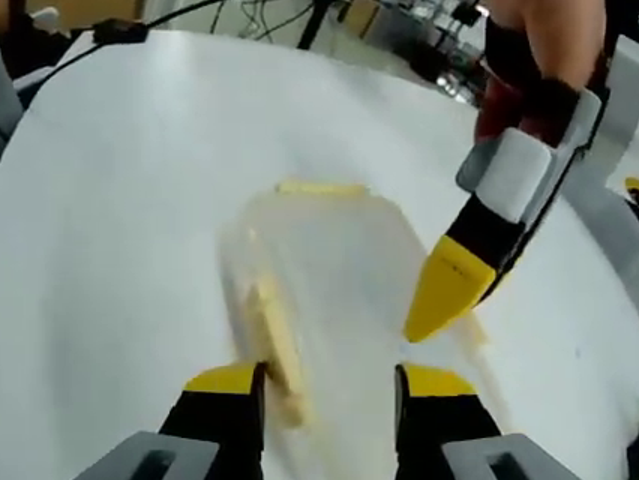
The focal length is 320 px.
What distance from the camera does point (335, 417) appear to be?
0.172 metres

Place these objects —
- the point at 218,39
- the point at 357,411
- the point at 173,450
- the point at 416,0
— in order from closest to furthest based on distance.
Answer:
1. the point at 173,450
2. the point at 357,411
3. the point at 218,39
4. the point at 416,0

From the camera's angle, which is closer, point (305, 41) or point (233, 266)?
point (233, 266)

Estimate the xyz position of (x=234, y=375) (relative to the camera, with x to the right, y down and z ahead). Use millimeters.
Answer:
(-29, 46, 98)

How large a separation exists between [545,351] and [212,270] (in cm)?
35.4

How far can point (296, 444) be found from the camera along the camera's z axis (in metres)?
0.154

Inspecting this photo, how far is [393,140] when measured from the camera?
440 mm

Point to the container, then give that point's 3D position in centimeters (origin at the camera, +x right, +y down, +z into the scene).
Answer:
[321, 297], at (0.2, 4.1, 22.5)

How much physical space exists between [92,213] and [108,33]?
36.6cm

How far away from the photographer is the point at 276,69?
0.459 meters

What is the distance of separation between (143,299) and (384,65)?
425.3 cm

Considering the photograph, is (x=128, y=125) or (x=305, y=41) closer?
(x=128, y=125)

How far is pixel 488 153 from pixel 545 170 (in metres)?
0.032

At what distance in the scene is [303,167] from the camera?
313mm

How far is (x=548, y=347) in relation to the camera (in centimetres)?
28.8

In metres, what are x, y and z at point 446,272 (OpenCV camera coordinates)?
(0.050, 0.013, 0.119)

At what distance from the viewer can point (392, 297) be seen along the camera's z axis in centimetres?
24.9

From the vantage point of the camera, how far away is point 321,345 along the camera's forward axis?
0.202 m
